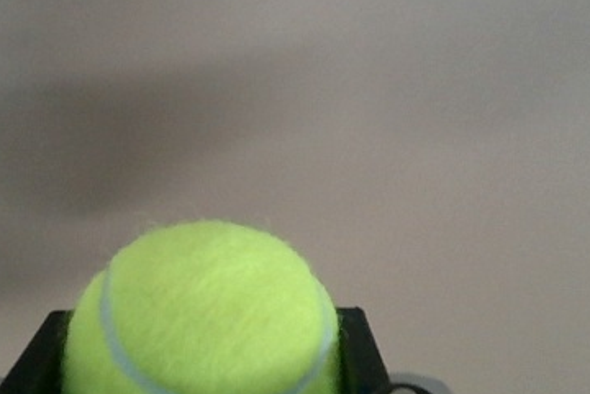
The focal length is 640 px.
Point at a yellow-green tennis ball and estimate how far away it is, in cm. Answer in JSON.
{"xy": [202, 358], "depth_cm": 12.6}
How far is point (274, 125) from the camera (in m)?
0.274
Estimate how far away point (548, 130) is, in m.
0.286
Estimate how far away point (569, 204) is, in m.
0.307
